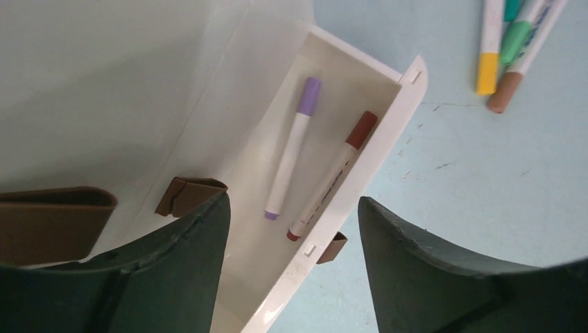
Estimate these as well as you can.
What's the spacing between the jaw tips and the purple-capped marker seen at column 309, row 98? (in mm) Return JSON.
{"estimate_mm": 127}

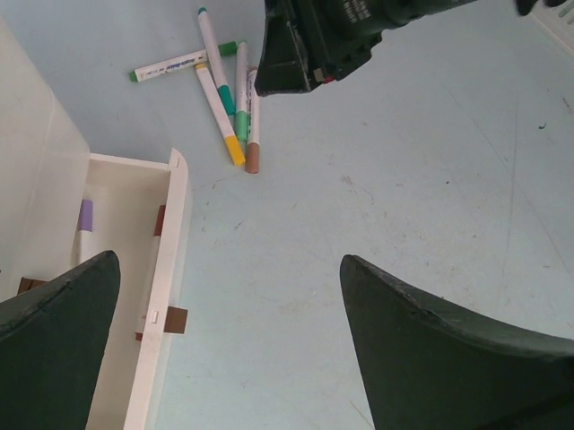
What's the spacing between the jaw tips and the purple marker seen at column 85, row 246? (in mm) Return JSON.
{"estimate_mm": 240}

